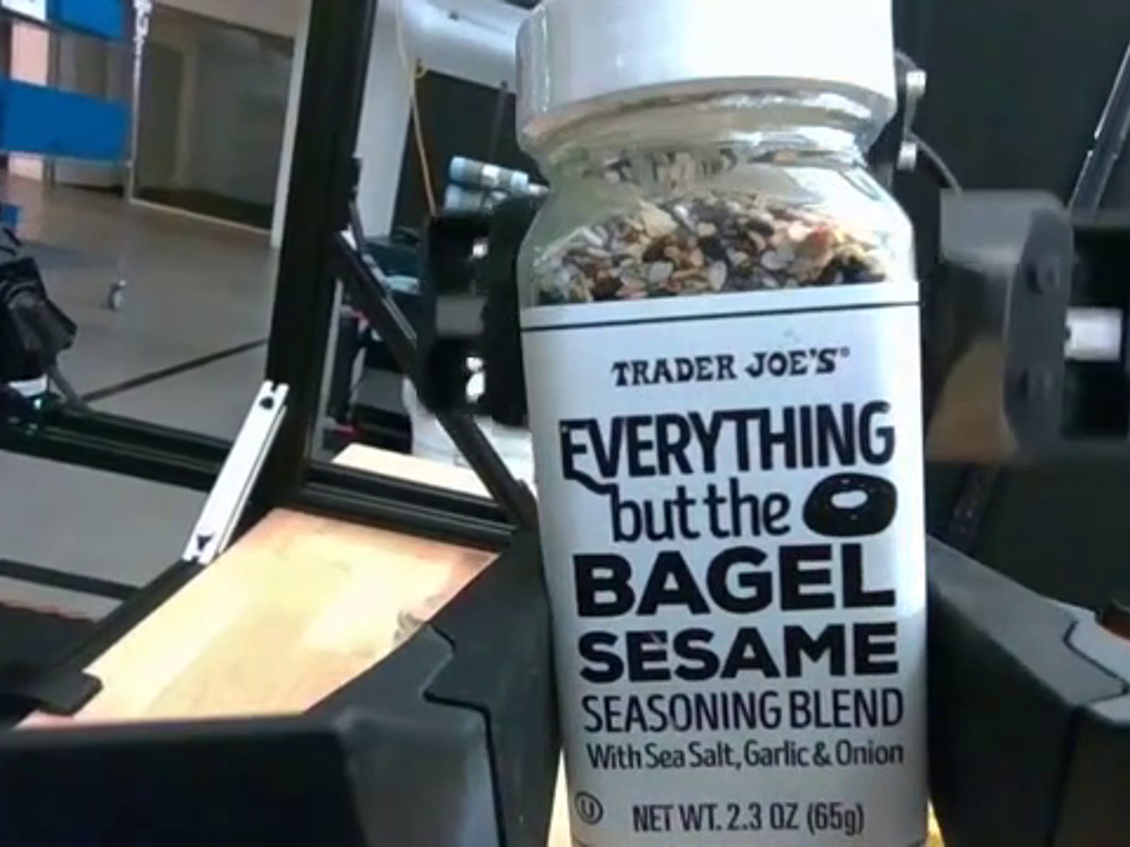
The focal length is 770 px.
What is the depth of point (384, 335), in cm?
60.8
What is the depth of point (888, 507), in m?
0.077
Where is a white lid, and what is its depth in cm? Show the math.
Location: (608, 50)
Edges: (519, 69), (893, 69)
Apparent size = 893 − 519 = 374 px
True size ≈ 4.0 cm
Depth = focal length × true size / apparent size = 770 × 4.0 / 374 = 8.2 cm
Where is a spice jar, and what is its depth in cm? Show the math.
Location: (723, 408)
Edges: (531, 427), (919, 419)
Apparent size = √((919 − 531)² + (427 − 419)²) = 388 px
True size ≈ 4.0 cm
Depth = focal length × true size / apparent size = 770 × 4.0 / 388 = 7.9 cm
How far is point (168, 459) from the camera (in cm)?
64.1
